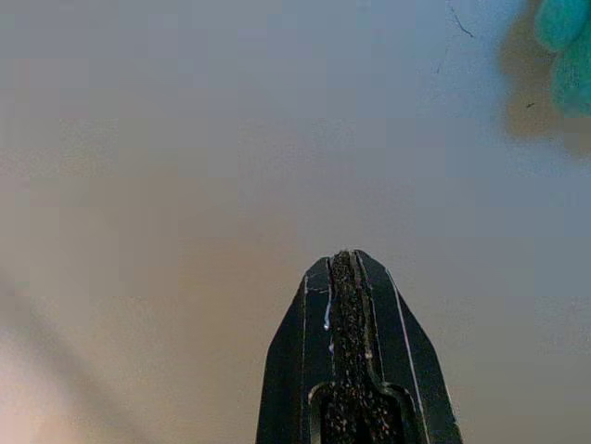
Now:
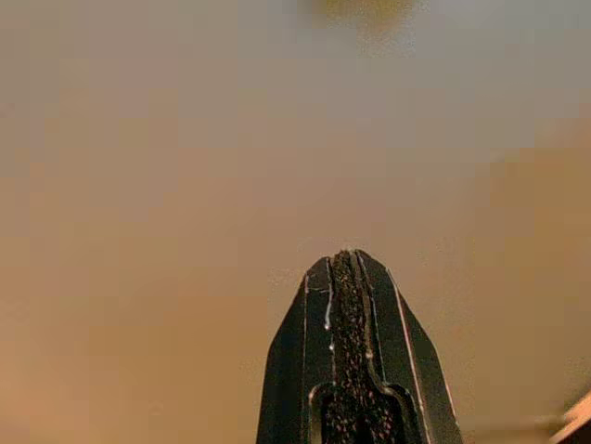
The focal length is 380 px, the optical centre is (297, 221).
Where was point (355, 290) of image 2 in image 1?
on the gripper
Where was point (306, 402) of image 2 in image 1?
on the gripper
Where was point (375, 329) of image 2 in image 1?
on the gripper
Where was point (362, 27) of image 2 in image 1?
out of view
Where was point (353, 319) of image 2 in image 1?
on the gripper
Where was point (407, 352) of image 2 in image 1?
on the gripper
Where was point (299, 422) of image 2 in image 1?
on the gripper
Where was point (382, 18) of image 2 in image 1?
out of view
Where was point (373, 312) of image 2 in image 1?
on the gripper
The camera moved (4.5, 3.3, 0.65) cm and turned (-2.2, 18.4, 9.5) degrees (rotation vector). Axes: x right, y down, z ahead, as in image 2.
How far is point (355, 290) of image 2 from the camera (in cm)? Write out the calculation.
Match in image 1: it moves with the camera, so can't triangulate
Estimated depth: about 8.4 cm
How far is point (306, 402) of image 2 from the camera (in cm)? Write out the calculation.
Match in image 1: it moves with the camera, so can't triangulate
Estimated depth: about 6.4 cm
